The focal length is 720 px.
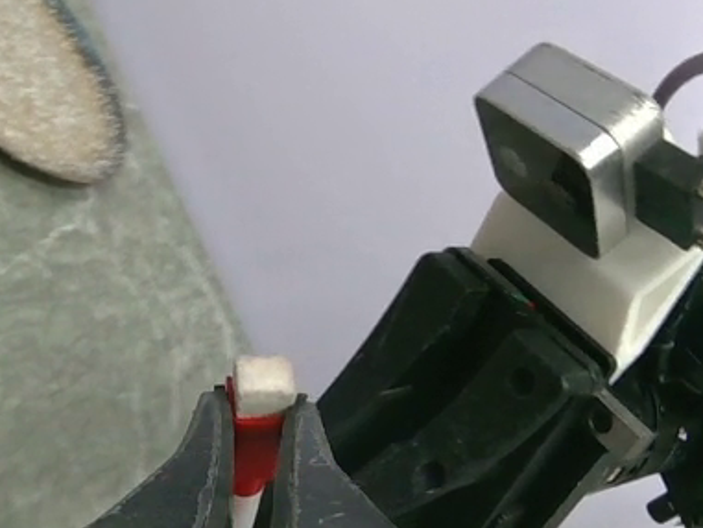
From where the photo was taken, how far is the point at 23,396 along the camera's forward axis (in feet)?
1.435

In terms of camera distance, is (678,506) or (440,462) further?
(678,506)

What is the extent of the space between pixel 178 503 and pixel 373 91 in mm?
715

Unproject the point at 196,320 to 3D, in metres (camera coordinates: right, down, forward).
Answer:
(-0.148, 0.054, 0.679)

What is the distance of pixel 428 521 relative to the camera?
0.640 ft

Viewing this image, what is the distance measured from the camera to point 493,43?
28.95 inches

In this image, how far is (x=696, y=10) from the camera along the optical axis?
68.3 cm

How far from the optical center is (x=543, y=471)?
0.626 feet

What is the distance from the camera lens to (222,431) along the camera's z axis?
11.7 cm

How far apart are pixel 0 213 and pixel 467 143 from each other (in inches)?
17.45

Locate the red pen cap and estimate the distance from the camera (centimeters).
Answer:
(251,438), 11.5 centimeters

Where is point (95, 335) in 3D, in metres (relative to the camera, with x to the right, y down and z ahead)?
(-0.195, 0.054, 0.533)

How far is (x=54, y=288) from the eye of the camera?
0.519 m

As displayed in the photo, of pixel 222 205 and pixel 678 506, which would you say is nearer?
pixel 678 506

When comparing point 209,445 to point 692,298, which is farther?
point 692,298

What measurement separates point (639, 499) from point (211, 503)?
2.335 ft

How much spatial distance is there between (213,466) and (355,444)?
10.8 centimetres

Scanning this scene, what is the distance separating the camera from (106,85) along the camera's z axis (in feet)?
2.344
